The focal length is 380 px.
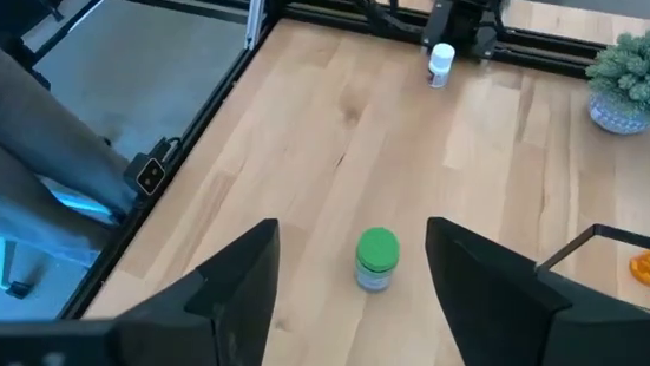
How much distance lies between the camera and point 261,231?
0.299 ft

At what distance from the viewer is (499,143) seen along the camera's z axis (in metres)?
0.586

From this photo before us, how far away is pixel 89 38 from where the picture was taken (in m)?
2.035

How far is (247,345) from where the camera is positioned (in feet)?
0.240

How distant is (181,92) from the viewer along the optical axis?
70.37 inches

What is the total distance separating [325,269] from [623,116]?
1.558 ft

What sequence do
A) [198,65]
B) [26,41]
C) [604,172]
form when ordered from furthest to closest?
[26,41], [198,65], [604,172]

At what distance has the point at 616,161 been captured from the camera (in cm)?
56.0

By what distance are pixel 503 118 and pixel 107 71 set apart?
1.929 metres

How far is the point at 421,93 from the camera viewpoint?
0.645 metres

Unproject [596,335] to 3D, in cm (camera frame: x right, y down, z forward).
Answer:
(3.6, 2.0, 5.2)

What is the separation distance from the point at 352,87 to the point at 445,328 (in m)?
0.404

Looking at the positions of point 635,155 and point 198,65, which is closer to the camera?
point 635,155

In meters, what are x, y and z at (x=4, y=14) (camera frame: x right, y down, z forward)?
(-1.673, -0.877, 1.945)

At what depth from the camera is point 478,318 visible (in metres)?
0.082

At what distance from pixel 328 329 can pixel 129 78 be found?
1.828m

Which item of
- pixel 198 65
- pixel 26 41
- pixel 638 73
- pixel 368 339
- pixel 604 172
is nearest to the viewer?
pixel 368 339

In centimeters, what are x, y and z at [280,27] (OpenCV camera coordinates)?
(-9.0, -31.0, 75.5)

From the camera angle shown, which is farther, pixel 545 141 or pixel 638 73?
pixel 545 141

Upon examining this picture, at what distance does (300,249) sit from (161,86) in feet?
5.246

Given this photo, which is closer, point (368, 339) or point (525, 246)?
point (368, 339)

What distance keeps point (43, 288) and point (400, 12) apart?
1490 millimetres

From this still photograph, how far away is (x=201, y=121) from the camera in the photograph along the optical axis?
24.88 inches
